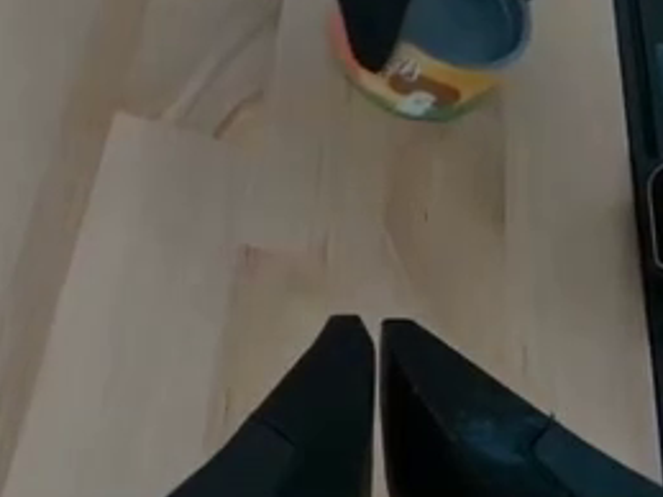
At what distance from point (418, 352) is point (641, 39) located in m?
0.33

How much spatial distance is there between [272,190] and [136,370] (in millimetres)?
75

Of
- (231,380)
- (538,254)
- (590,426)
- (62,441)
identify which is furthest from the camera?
(538,254)

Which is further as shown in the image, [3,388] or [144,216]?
[144,216]

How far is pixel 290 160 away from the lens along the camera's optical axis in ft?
0.91

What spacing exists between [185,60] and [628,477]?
0.24 m

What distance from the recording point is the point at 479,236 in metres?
0.29

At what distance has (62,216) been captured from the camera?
0.24 metres

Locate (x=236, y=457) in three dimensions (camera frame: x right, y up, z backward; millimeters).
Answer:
(-8, -17, -68)

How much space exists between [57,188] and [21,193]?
0.01m

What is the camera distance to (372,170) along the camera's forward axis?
0.949 feet

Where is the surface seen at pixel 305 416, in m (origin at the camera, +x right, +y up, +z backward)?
(-0.002, -0.015, -0.075)

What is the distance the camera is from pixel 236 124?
277mm

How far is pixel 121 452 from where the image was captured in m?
0.22

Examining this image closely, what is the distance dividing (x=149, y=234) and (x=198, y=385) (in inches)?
1.91

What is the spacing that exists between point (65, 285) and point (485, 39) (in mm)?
167

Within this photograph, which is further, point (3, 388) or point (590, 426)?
point (590, 426)

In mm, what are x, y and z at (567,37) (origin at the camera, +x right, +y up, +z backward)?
(102, 92, -359)

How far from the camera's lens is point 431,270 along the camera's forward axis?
280mm

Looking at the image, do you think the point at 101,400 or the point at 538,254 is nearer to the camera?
the point at 101,400

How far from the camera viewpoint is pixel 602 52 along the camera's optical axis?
363 millimetres

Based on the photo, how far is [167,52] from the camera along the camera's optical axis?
0.28 metres

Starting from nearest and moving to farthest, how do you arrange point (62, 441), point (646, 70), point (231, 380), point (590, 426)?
point (62, 441)
point (231, 380)
point (590, 426)
point (646, 70)
